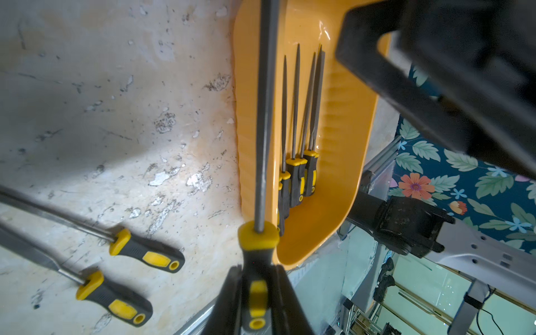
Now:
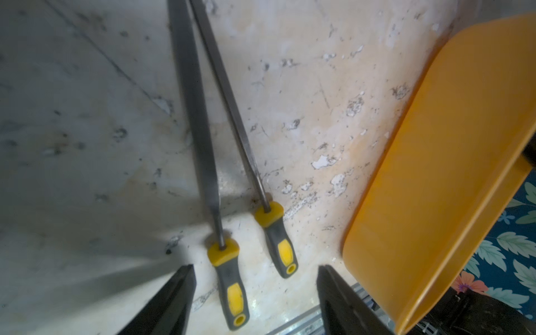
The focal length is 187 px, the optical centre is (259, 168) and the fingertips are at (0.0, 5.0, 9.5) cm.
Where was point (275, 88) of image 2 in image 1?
[48, 159]
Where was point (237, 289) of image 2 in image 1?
[119, 302]
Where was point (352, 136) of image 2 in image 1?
[183, 143]
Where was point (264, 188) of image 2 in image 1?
[102, 227]
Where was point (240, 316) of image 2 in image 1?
[138, 316]
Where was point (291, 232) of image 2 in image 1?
[169, 237]
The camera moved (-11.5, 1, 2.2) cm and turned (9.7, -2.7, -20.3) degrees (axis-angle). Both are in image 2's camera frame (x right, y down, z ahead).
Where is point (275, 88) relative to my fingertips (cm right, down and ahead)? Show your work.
Same point in image 1: (48, 159)
Lens distortion: small
With the camera's turn undone = (48, 159) rotated by (-9.7, 2.7, 20.3) degrees = (81, 124)
Parallax in x = 81 − 275 = -194 px
Pixels from centre = 81 − 259 = -178 px
Depth = (focal length × move right − pixels from centre × move ahead) / parallax = (187 × (-11.5) − (-178) × 2.2) / (-194) = (-2150.5 − (-391.6)) / (-194) = -1758.9 / (-194) = 9.1 cm
Right of the camera ≈ 0.8 cm
Down from the camera ≈ -3.7 cm
Offset = (right, down, depth) − fingertips = (0.8, -3.7, 9.1) − (0.0, 5.0, 9.5) = (0.8, -8.7, -0.4) cm
Between the fingers? no
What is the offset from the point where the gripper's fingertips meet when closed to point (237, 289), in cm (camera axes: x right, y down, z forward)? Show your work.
Same point in image 1: (119, 302)
Lens distortion: small
With the camera's turn undone = (119, 302) rotated by (-9.7, 2.7, 20.3) degrees = (71, 285)
Parallax in x = 71 − 237 = -166 px
Pixels from centre = 71 − 259 = -188 px
Depth = (focal length × move right − pixels from centre × move ahead) / parallax = (187 × (-11.5) − (-188) × 2.2) / (-166) = (-2150.5 − (-413.6)) / (-166) = -1736.9 / (-166) = 10.5 cm
Right of the camera ≈ -1.2 cm
Down from the camera ≈ 6.3 cm
Offset = (right, down, depth) − fingertips = (-1.2, 6.3, 10.5) − (0.0, 5.0, 9.5) = (-1.2, 1.3, 1.0) cm
Between the fingers? maybe
